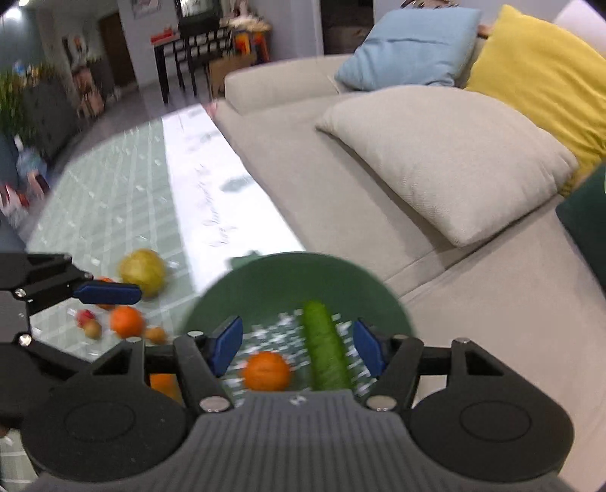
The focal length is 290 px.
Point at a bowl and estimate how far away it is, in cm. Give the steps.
Pixel: (265, 280)
Edges: (204, 293), (394, 294)
Span in pixels = sqrt((394 - 204)^2 + (294 - 293)^2) = 190 px
Actual span ≈ 16.6 cm
Distance from the camera = focal length * actual span / span in pixels = 290 * 16.6 / 190 = 25.3 cm
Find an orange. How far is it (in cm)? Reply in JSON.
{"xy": [266, 371], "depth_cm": 23.5}
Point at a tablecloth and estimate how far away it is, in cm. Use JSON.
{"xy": [114, 197], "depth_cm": 53.4}
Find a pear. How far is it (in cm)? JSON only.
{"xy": [143, 271], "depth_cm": 31.1}
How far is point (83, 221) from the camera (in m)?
0.492
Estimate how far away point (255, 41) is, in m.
2.123
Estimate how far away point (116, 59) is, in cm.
326.2
